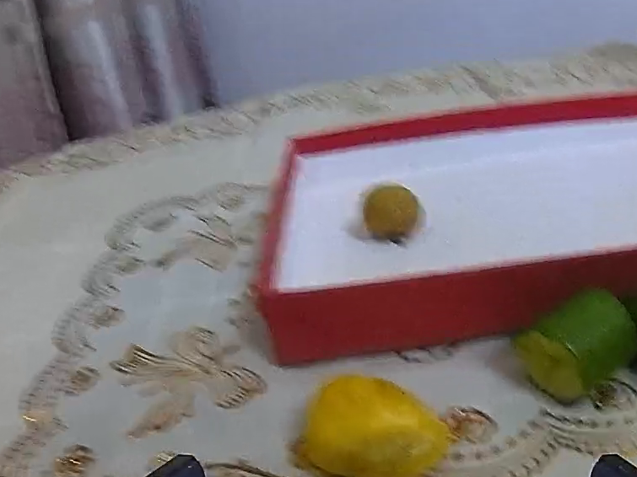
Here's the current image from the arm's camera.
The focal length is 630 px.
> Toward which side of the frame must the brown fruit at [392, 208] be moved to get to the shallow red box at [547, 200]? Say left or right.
Right.
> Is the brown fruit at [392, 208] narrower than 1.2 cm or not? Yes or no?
No.
